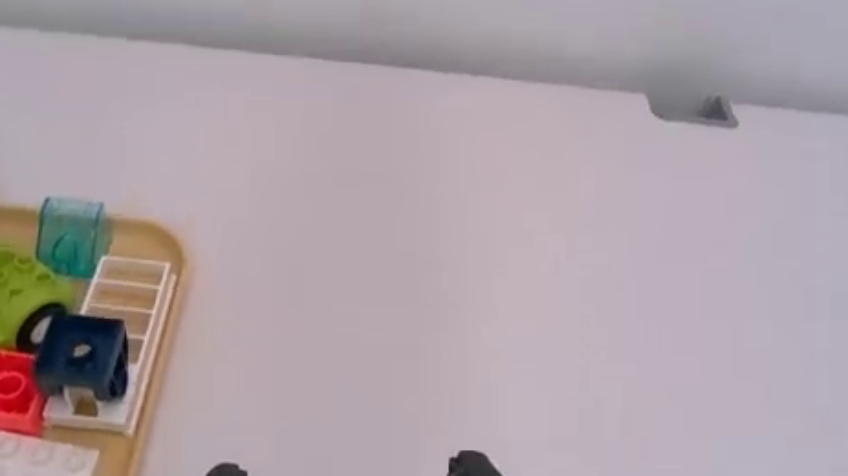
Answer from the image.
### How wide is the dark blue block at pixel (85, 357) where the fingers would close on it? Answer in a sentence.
The true width of the dark blue block at pixel (85, 357) is 0.038 m.

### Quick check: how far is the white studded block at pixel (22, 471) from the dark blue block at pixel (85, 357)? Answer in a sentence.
The estimated distance from the dark blue block at pixel (85, 357) to the white studded block at pixel (22, 471) is 0.058 m.

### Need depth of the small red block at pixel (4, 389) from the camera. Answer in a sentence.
From where the picture was taken, the small red block at pixel (4, 389) is about 0.322 m away.

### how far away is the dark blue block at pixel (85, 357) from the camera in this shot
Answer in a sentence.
In camera coordinates, the dark blue block at pixel (85, 357) has a depth of 0.307 m.

